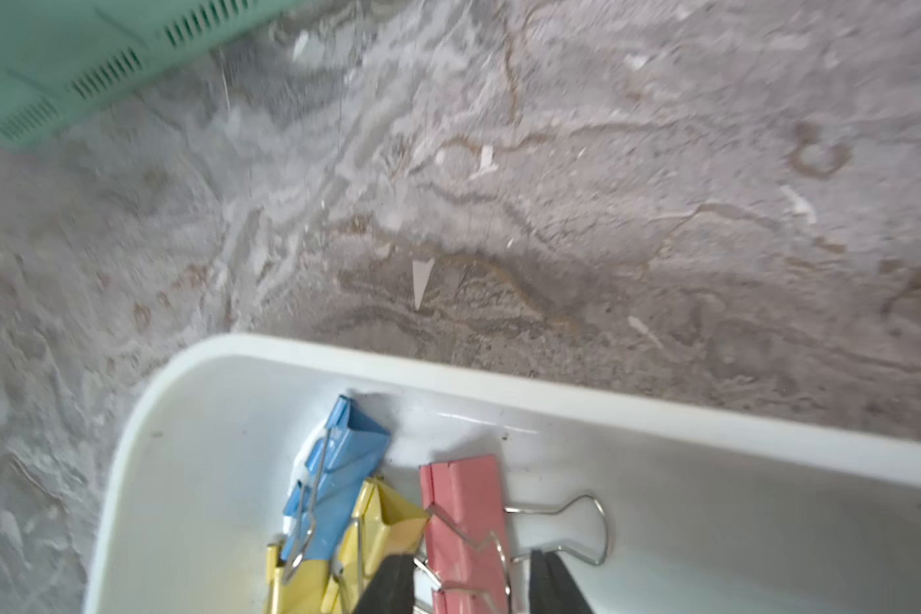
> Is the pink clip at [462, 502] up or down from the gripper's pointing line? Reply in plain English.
In gripper coordinates, the vertical direction toward the pink clip at [462, 502] is down.
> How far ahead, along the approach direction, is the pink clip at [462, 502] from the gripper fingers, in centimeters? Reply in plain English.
Moving straight along its axis, the tool tip reaches the level of the pink clip at [462, 502] after 4.1 centimeters.
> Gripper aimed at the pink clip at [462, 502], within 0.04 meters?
yes
